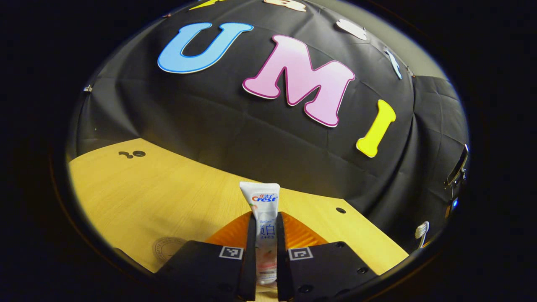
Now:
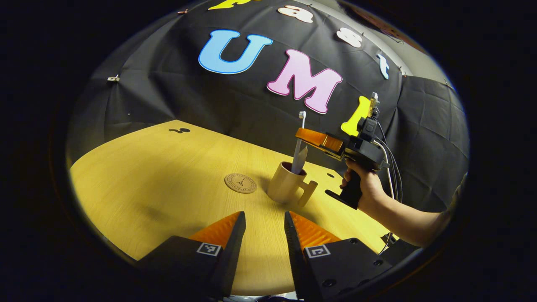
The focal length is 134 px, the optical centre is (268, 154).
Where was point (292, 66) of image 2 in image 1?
[282, 55]
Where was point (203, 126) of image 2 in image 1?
[167, 148]
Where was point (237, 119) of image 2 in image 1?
[205, 139]
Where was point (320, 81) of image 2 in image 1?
[326, 77]
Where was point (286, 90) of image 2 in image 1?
[274, 91]
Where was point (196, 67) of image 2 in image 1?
[156, 70]
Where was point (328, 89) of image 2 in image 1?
[338, 90]
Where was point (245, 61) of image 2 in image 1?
[212, 53]
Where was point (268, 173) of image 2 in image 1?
hidden
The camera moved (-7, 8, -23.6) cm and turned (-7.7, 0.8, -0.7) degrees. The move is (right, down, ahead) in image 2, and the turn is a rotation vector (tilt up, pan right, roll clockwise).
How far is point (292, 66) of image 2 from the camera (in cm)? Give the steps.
Match in image 1: (282, 55)
Lens distortion: too large to triangulate
Depth by eye ≈ 51.1 cm
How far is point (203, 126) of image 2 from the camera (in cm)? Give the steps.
Match in image 1: (167, 148)
Lens distortion: too large to triangulate
Depth by eye ≈ 66.7 cm
